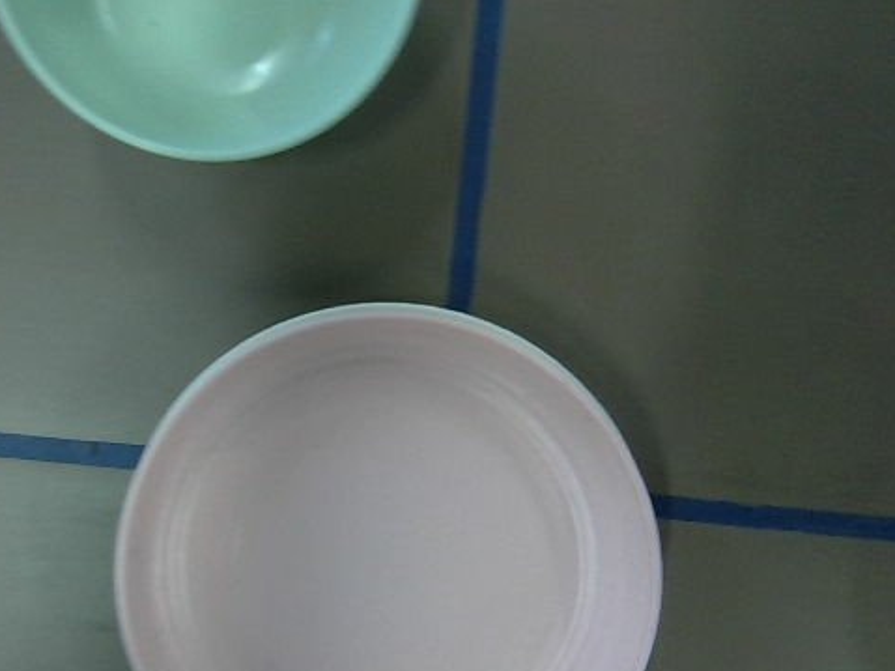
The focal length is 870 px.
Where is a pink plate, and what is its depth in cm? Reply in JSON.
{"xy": [389, 565], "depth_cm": 35.0}
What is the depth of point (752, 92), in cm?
32.2
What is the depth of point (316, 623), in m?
0.355
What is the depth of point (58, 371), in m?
0.344
